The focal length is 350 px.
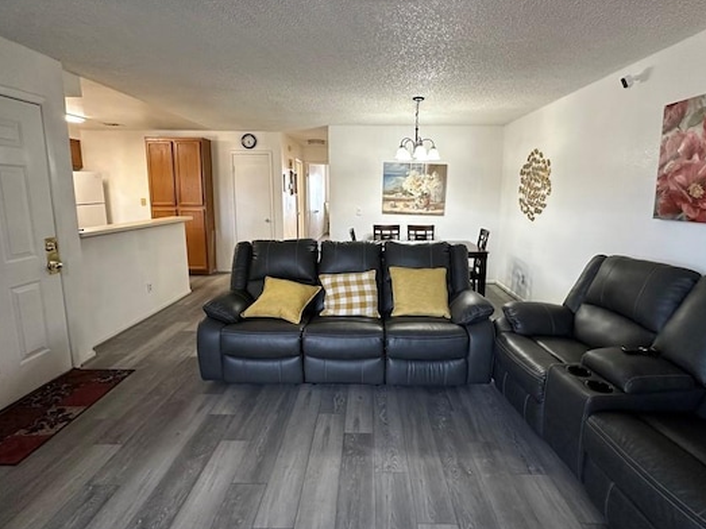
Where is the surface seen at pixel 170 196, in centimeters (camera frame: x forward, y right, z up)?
(581, -296, 114)

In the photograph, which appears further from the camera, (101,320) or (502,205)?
(502,205)

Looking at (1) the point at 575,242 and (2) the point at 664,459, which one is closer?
(2) the point at 664,459

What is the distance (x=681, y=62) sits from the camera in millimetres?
2144

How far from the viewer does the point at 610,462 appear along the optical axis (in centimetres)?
146

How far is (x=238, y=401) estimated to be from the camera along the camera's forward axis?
257 cm

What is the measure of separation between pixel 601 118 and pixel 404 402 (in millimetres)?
2920

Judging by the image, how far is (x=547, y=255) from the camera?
395cm

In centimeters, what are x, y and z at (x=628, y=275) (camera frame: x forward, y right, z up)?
(223, 178, -6)

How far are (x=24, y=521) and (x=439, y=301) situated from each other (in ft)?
8.39

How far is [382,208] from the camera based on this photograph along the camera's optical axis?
559 cm

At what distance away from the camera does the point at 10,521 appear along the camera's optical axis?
1.68 m

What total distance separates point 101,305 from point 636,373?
4174mm

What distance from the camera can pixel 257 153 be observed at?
613 centimetres

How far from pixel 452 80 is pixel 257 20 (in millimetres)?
1801

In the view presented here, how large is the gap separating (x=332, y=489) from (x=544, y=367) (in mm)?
1309

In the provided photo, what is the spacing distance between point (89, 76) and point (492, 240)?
211 inches

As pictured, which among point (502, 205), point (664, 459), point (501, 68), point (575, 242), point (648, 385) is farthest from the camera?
point (502, 205)

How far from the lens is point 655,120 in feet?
7.80

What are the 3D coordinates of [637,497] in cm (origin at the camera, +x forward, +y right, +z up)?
(133, 105, -85)

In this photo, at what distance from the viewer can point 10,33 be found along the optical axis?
88.3 inches

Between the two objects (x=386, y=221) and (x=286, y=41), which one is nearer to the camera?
(x=286, y=41)

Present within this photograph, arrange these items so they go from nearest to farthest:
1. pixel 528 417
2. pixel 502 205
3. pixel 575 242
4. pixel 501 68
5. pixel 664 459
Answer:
pixel 664 459 → pixel 528 417 → pixel 501 68 → pixel 575 242 → pixel 502 205
